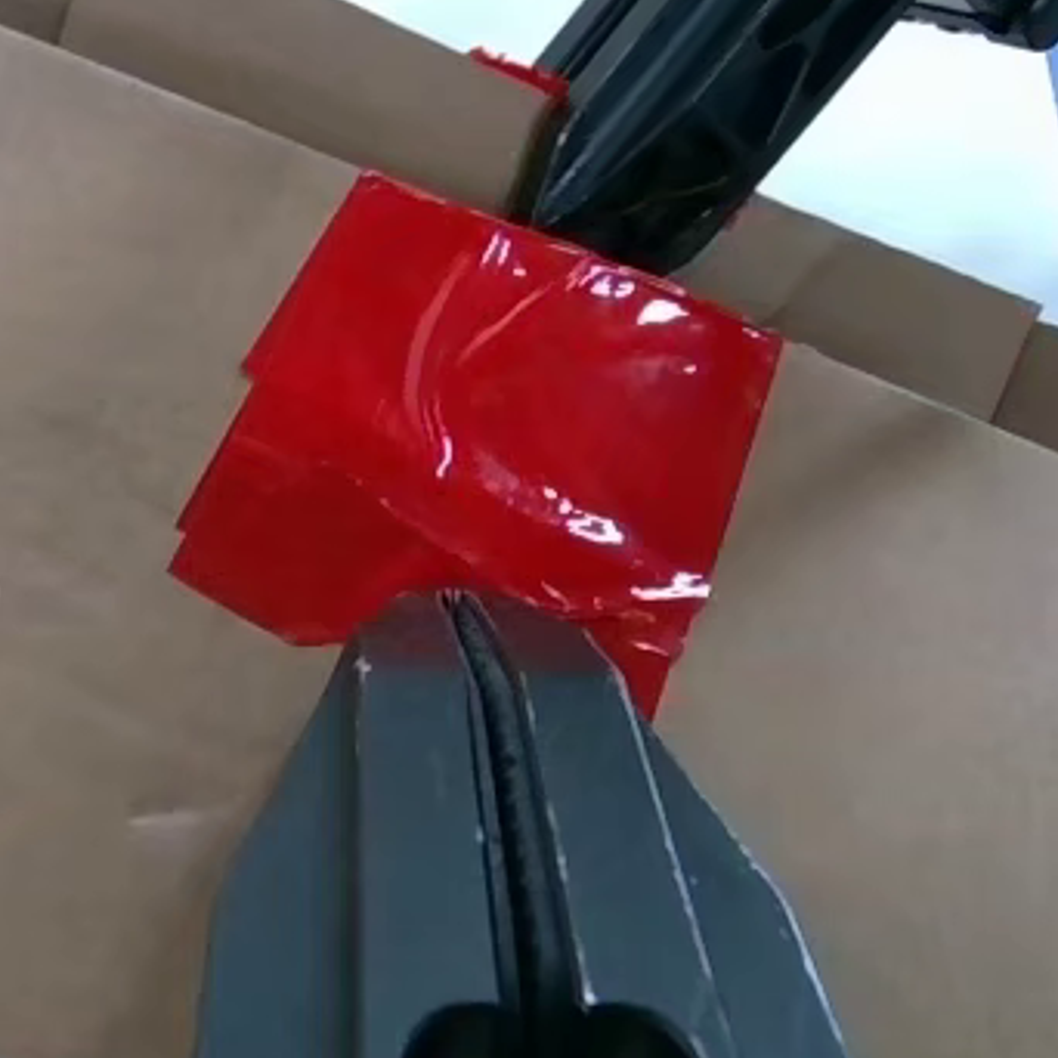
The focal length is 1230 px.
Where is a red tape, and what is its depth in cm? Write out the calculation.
Position in the image: (484, 440)
Edge pixels: (246, 374), (718, 551)
Span in pixels = √((718 − 246)² + (551 − 374)²) = 504 px
Real span ≈ 4.7 cm
Depth = focal length × real span ÷ span in pixels = 1230 × 4.7 ÷ 504 = 11.5 cm
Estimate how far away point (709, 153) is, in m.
0.134
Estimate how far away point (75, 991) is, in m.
0.087
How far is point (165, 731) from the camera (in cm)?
9.7
